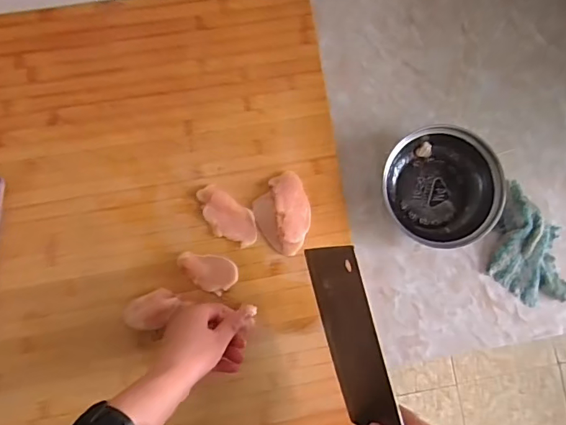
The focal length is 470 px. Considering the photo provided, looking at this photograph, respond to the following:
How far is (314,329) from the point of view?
0.56 meters

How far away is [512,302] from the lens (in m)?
0.59

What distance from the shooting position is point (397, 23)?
2.020 feet

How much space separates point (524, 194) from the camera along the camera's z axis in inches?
23.00

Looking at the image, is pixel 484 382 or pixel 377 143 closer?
pixel 377 143

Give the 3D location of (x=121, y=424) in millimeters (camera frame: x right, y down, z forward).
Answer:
(-127, 167, 368)

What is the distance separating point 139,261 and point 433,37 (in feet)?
1.56

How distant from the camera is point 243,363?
1.810 feet

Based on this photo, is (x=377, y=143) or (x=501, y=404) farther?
(x=501, y=404)

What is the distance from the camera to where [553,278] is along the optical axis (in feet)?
1.92

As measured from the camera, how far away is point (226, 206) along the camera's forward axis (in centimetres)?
55.3

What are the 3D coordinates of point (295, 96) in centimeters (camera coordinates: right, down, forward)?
(1.5, -14.4, 57.9)

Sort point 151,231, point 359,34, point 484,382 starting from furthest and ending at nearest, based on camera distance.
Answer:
point 484,382 → point 359,34 → point 151,231

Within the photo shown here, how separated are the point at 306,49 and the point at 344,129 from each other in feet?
0.36

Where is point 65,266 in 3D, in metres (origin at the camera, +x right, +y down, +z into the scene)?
(-0.253, 0.063, 0.543)

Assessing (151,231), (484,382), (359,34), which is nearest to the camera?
(151,231)

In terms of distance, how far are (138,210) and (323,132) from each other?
24.2 cm

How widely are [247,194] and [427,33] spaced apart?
1.061ft

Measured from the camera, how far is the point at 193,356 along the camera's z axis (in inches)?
17.60

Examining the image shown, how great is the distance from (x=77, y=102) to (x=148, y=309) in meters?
0.27

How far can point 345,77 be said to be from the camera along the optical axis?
0.61 metres

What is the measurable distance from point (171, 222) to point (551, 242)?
47.6 cm

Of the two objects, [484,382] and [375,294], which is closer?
[375,294]
